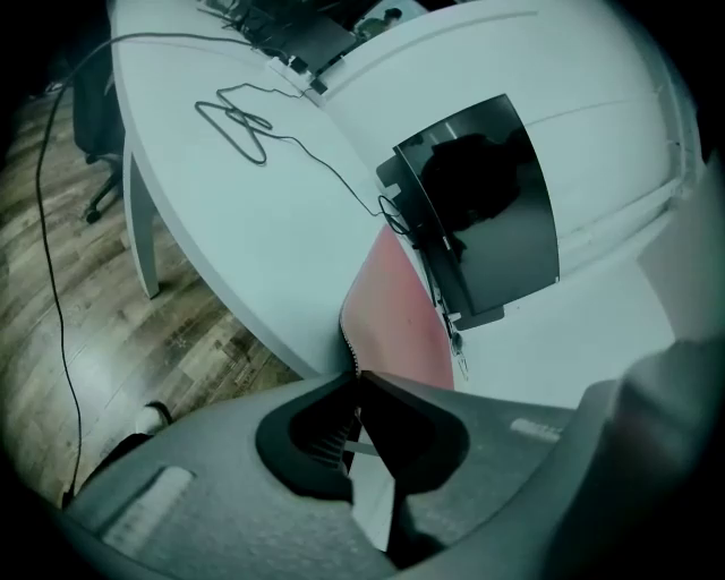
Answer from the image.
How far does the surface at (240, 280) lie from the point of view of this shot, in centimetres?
9 centimetres.
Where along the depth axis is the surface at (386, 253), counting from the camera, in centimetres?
32 centimetres.
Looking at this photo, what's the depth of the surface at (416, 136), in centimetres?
35 centimetres.
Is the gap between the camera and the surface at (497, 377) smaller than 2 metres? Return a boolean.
True
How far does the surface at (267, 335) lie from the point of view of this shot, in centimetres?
9 centimetres.
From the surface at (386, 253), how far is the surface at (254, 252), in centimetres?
25 centimetres.
